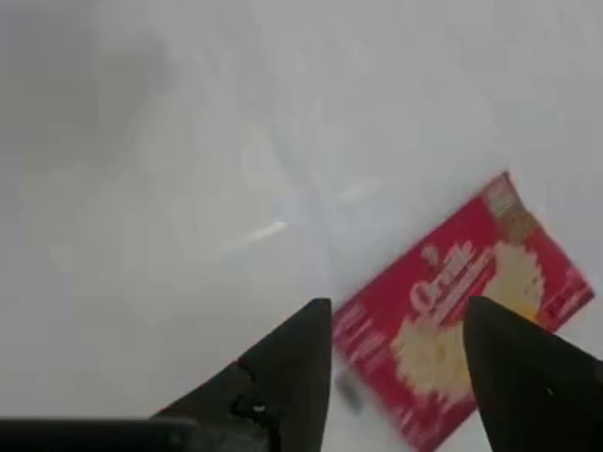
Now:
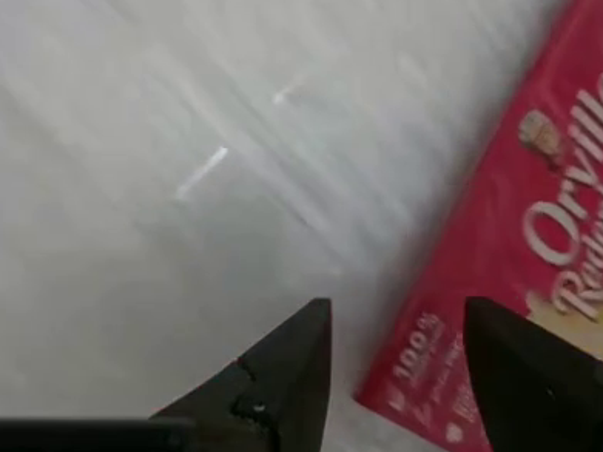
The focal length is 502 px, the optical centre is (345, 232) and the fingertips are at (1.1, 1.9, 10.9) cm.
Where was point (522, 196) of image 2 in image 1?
[414, 278]
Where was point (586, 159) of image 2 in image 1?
[448, 273]
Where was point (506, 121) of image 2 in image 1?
[418, 246]
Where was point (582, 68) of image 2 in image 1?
[458, 235]
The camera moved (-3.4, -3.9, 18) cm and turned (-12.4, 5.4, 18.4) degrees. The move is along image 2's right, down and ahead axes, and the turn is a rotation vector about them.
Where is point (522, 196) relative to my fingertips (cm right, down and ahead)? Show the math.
Match in image 1: (414, 278)
Lens distortion: small
Without the rotation = (414, 278) rotated by (12.4, -5.4, -18.4) degrees = (361, 154)
Disparity in x = 361 - 522 = -161 px
Pixels from centre = 361 - 345 = 16 px
Depth = (focal length × move right - pixels from centre × move ahead) / disparity = (502 × (-3.4) - 16 × 18) / (-161) = (-1706.8 - 288) / (-161) = -1994.8 / (-161) = 12.4 cm
Right of the camera = (x - centre x) × depth / focal length = (522 - 345) × 12.4 / 502 = 4.4 cm
Down from the camera = (y - centre y) × depth / focal length = (196 - 232) × 12.4 / 502 = -0.9 cm
Offset = (right, down, depth) - fingertips = (4.4, -0.9, 12.4) - (1.1, 1.9, 10.9) = (3.3, -2.8, 1.5) cm
Would the fingertips close on that exact spot? no
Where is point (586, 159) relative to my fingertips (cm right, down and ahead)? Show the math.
Match in image 1: (448, 273)
Lens distortion: small
Without the rotation = (448, 273) rotated by (12.4, -5.4, -18.4) degrees = (391, 139)
Disparity in x = 391 - 586 = -195 px
Pixels from centre = 391 - 345 = 46 px
Depth = (focal length × move right - pixels from centre × move ahead) / disparity = (502 × (-3.4) - 46 × 18) / (-195) = (-1706.8 - 828) / (-195) = -2534.8 / (-195) = 13.0 cm
Right of the camera = (x - centre x) × depth / focal length = (586 - 345) × 13.0 / 502 = 6.2 cm
Down from the camera = (y - centre y) × depth / focal length = (159 - 232) × 13.0 / 502 = -1.9 cm
Offset = (right, down, depth) - fingertips = (6.2, -1.9, 13.0) - (1.1, 1.9, 10.9) = (5.1, -3.8, 2.1) cm
Would the fingertips close on that exact spot? no
